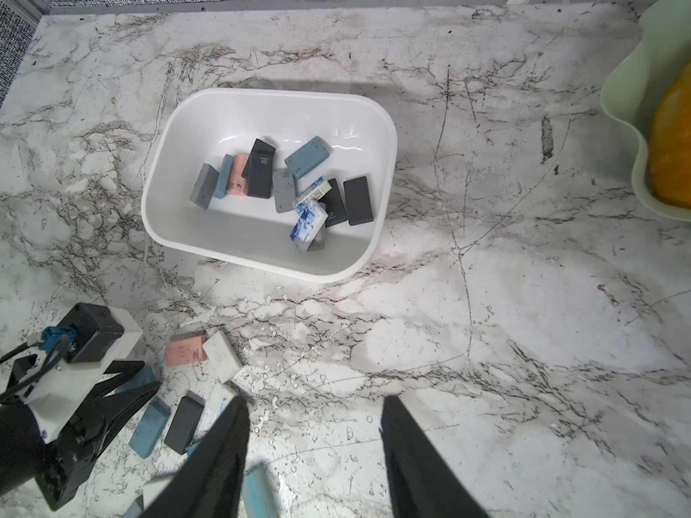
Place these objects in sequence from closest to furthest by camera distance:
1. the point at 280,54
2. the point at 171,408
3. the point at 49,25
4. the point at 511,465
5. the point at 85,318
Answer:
1. the point at 85,318
2. the point at 511,465
3. the point at 171,408
4. the point at 280,54
5. the point at 49,25

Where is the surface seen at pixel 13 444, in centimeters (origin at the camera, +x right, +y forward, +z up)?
(-23.8, 18.7, -12.5)

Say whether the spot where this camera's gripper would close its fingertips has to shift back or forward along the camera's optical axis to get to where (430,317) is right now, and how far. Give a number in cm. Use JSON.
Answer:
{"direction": "forward", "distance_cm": 18.9}

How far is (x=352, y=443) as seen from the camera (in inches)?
10.77

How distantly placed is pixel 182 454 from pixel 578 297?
1.301ft

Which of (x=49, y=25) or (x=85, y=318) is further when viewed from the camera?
(x=49, y=25)

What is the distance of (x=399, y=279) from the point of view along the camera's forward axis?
0.29m

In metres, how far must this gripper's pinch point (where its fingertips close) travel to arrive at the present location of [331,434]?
0.21

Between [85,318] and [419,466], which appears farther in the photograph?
[85,318]

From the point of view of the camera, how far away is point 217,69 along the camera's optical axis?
1.256ft

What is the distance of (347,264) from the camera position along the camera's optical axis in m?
0.30

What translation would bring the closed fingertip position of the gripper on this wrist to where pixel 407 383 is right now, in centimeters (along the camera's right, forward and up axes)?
(6.4, 18.1, -5.8)

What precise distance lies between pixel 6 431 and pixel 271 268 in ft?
0.71

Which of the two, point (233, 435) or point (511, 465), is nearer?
point (233, 435)

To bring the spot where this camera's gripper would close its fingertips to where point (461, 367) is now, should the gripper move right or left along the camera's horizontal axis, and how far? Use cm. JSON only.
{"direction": "right", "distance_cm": 11.0}

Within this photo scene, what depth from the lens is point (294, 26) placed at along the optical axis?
0.38 m

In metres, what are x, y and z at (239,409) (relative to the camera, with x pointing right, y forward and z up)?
(-0.032, 0.086, -0.042)

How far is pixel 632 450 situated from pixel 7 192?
0.79m

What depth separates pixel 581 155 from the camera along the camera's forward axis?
0.29 metres

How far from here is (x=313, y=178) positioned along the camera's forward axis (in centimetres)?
32.5

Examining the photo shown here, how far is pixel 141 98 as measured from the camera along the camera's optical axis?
39.4 centimetres

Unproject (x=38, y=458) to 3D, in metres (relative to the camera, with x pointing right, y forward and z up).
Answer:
(-0.235, 0.203, -0.143)

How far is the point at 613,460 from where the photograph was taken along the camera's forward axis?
0.25 meters

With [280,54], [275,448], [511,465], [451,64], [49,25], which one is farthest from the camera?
[49,25]

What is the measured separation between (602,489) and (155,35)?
71.0 centimetres

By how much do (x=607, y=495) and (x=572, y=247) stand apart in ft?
0.59

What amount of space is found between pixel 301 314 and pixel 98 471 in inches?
10.94
